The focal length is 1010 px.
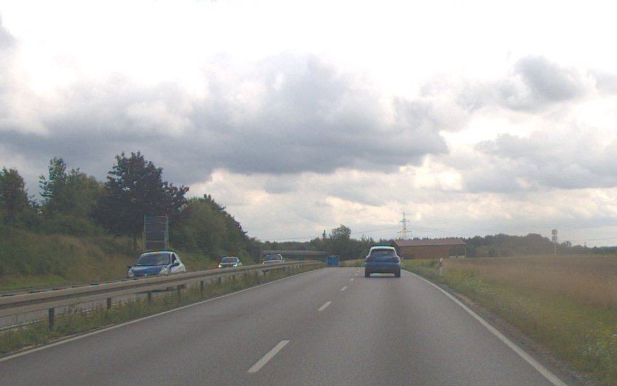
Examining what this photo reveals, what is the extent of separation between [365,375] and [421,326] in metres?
7.09

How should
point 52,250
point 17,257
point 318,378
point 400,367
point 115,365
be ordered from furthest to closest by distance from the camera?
point 52,250
point 17,257
point 115,365
point 400,367
point 318,378

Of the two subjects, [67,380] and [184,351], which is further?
[184,351]

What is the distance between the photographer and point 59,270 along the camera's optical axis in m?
76.9

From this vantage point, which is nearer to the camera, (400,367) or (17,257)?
(400,367)

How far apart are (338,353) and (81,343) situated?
4.76m

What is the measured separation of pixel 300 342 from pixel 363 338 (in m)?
1.11

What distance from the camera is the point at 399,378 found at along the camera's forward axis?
11641 millimetres

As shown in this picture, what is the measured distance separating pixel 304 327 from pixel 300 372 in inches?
264

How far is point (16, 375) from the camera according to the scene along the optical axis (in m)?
12.7

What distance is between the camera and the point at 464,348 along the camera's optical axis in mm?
15002

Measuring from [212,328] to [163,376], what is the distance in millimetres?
7130

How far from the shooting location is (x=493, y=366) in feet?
41.5

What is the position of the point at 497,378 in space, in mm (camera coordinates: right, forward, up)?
(2199, 11551, -2059)

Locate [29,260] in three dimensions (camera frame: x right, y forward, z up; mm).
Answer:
(-19110, 72437, -4516)

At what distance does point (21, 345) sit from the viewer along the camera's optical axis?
17.2 meters

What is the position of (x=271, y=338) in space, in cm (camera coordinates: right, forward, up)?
(-60, 1691, -231)

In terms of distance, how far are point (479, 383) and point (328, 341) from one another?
207 inches

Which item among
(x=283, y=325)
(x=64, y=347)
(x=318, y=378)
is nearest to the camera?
(x=318, y=378)

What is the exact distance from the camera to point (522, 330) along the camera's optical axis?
18.4 meters

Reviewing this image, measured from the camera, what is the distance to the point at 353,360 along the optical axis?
44.5 feet

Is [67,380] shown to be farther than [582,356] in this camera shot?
No

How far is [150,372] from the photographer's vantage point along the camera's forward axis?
41.1 ft
